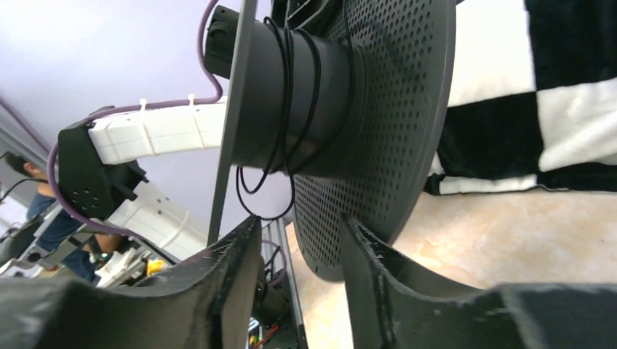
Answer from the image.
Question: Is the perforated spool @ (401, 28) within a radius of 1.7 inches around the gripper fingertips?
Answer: nope

